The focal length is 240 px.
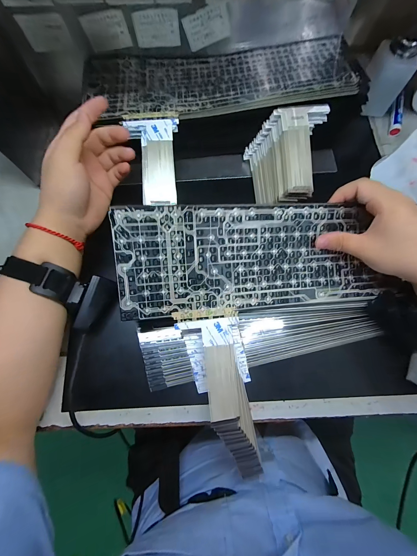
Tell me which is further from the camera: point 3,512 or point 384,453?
point 384,453

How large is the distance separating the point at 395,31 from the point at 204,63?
16.43 inches

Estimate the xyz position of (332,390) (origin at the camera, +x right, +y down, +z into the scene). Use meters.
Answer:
(0.153, 0.140, 0.289)

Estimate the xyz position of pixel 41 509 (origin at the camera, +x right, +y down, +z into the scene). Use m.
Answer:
(-0.139, 0.193, 0.191)

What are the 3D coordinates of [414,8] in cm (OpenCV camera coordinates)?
(37.3, -48.7, 44.4)

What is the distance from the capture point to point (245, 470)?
270 mm

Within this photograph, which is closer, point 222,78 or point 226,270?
point 226,270

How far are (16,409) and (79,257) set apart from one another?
0.170 meters

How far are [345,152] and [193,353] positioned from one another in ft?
1.616

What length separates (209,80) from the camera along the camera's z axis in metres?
0.347

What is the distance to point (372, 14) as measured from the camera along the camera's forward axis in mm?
458

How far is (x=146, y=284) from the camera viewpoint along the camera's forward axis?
0.257 meters

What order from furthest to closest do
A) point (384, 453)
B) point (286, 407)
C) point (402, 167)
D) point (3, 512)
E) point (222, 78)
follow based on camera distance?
point (384, 453) > point (402, 167) > point (222, 78) > point (286, 407) > point (3, 512)

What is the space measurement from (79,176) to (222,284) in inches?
7.77

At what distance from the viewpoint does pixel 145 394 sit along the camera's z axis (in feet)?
0.923

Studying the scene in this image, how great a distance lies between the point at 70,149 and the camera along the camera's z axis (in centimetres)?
24.9

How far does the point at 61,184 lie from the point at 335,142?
19.79 inches

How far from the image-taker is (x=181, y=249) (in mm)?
260

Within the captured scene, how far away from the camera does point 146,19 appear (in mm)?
329

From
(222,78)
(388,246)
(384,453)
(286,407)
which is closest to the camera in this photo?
(388,246)

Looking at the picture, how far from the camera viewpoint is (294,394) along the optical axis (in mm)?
290

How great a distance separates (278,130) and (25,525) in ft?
1.554
